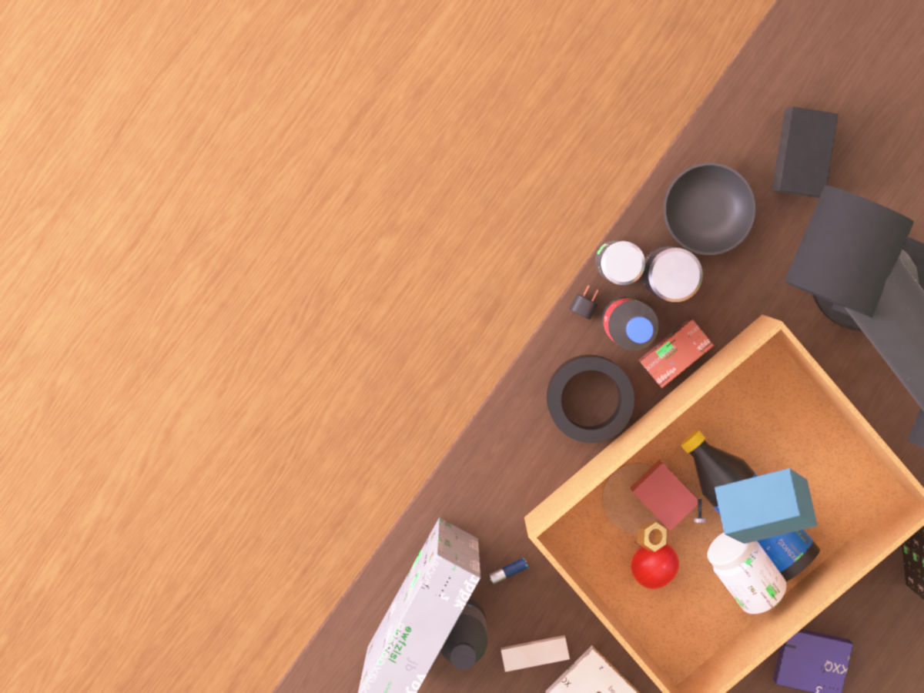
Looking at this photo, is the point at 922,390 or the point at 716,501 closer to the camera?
the point at 922,390

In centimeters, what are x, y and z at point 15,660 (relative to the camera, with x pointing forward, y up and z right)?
(353.3, -50.5, -72.0)

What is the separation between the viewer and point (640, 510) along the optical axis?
110.63 inches

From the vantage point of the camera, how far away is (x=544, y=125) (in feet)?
11.423

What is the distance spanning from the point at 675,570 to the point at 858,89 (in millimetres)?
653

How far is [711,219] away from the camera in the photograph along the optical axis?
2.790 meters

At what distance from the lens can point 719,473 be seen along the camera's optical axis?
2.748m

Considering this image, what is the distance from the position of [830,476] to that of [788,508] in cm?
23.6

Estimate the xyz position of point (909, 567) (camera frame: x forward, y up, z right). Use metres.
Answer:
(2.781, -0.280, 0.568)

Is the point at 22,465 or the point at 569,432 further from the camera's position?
the point at 22,465

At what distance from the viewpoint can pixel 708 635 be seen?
282.4cm

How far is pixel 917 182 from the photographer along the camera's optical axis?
279.2 cm

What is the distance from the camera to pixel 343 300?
349.8 cm

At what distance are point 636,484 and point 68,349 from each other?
3.687 ft

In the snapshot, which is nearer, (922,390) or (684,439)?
(922,390)

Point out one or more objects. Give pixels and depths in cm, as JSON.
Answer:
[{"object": "jar", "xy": [747, 574], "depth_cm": 269.6}, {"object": "block", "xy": [765, 506], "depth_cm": 260.5}]

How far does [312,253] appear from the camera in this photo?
349.4 centimetres

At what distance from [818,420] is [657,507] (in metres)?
0.238
